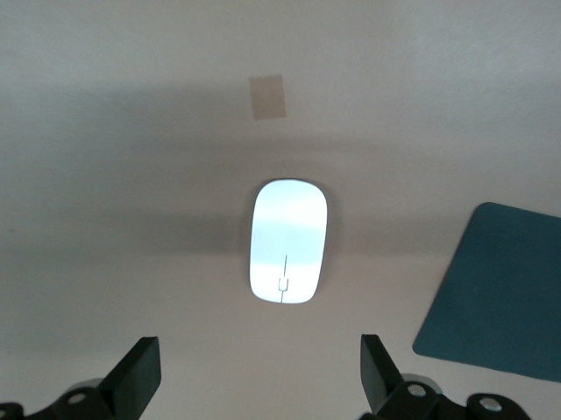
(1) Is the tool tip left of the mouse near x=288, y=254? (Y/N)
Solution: Y
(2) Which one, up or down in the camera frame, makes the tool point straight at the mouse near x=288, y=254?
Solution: The gripper should go up.
